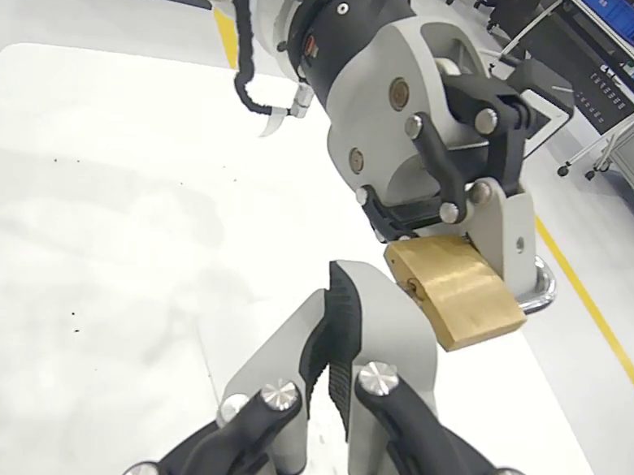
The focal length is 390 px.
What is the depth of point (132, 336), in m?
0.341
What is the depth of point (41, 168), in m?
0.399
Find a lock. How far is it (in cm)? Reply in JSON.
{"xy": [459, 292], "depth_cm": 13.5}
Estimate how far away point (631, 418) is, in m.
1.671
